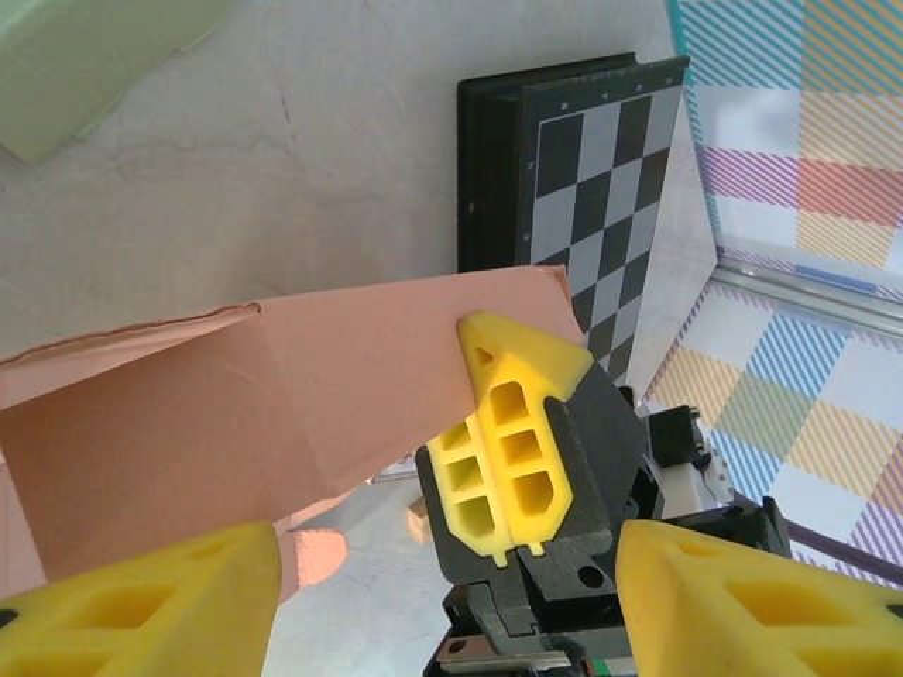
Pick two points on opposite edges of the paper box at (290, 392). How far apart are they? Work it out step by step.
True span ≈ 3.7 cm
Endpoints: (267, 301), (319, 500)
Apparent span = √((319 − 267)² + (500 − 301)²) = 206 px
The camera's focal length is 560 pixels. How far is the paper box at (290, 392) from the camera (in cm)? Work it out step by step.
Depth = focal length × true span / apparent span = 560 × 3.7 / 206 = 10.1 cm
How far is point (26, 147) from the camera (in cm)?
16.8
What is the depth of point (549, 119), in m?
0.284
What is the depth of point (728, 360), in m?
0.743
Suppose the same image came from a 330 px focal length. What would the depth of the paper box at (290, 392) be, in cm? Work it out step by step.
Depth = focal length × true span / apparent span = 330 × 3.7 / 206 = 5.9 cm
